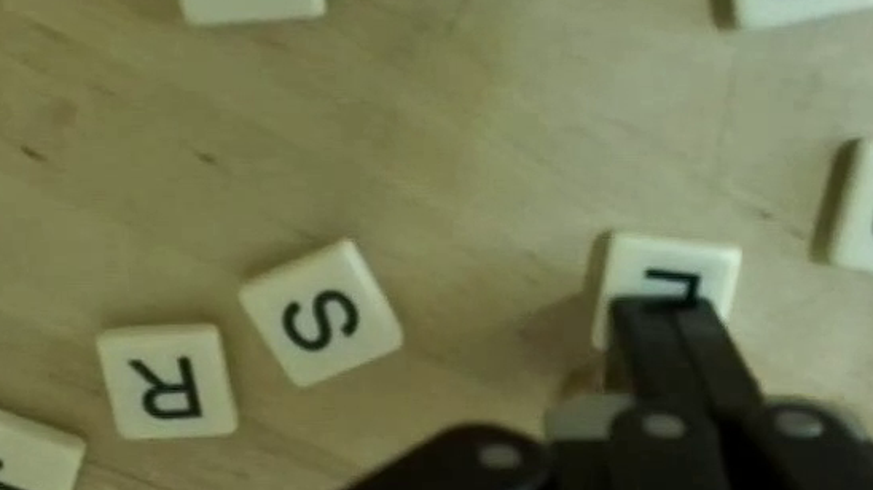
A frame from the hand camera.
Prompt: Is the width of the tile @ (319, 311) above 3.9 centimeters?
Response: no

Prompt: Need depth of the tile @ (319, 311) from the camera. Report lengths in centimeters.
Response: 17.2 centimeters

